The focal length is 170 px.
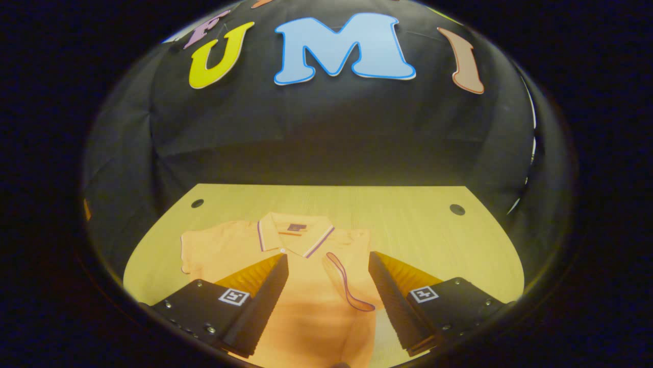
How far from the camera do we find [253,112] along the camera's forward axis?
379 mm

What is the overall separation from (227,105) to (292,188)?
14.82 inches

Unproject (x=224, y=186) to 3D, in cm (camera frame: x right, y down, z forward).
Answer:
(-38.4, -0.7, 53.1)

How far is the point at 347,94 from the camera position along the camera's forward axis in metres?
0.332

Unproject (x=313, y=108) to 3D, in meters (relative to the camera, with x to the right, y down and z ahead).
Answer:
(-0.034, -0.227, 0.363)

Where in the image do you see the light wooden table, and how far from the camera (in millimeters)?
[419, 230], 327 millimeters

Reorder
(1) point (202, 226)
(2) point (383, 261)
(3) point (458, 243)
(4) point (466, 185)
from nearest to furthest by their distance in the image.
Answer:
1. (2) point (383, 261)
2. (3) point (458, 243)
3. (1) point (202, 226)
4. (4) point (466, 185)

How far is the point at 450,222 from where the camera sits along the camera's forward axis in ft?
1.080

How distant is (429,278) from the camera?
0.265ft

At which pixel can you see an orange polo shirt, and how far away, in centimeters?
(306, 301), 20.1 centimeters

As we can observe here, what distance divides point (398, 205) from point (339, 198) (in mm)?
166

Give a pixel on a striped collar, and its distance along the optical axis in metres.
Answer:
(316, 244), 0.320 metres

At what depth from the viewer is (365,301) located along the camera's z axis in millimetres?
192

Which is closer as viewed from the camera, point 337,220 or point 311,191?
point 337,220

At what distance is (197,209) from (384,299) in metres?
0.564

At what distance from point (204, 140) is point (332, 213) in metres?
0.521

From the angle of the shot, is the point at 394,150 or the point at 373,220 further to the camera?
the point at 394,150

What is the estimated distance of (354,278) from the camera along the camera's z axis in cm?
22.6

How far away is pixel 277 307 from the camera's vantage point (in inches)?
7.38

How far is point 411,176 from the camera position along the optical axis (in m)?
0.468
